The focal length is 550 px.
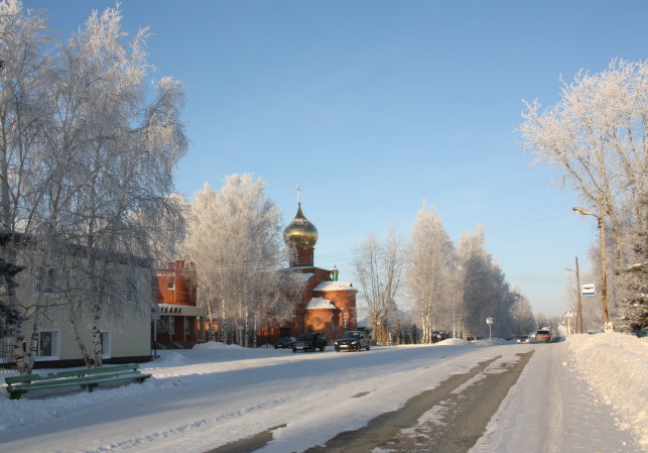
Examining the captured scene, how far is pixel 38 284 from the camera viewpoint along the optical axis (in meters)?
16.3

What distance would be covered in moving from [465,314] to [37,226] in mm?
55863

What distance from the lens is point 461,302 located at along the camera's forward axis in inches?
2452

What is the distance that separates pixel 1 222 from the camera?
587 inches

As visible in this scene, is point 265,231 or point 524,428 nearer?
point 524,428

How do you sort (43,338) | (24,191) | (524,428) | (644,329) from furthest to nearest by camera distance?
(644,329), (43,338), (24,191), (524,428)

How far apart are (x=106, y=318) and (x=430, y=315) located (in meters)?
42.1

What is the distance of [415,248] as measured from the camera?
186ft

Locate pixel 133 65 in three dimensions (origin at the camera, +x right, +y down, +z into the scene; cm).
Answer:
(-676, -572, 1939)

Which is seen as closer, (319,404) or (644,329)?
(319,404)

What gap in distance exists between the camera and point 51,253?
15383mm

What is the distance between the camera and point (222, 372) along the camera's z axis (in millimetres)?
19562

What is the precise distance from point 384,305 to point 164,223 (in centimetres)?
3957

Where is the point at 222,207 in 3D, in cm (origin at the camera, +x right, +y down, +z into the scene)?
(-857, -161, 4600)

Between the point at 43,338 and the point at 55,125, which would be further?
the point at 43,338

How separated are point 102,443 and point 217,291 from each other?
121ft

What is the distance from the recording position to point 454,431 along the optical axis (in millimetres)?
8531

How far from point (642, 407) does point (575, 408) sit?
155 cm

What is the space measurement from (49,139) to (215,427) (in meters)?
10.6

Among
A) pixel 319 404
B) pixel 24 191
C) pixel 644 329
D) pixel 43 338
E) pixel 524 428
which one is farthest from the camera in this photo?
pixel 644 329

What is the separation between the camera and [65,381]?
1326 cm

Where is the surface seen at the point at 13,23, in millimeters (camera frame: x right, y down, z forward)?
(-9030, -5893, 15898)

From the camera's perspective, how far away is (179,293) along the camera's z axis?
49281 millimetres
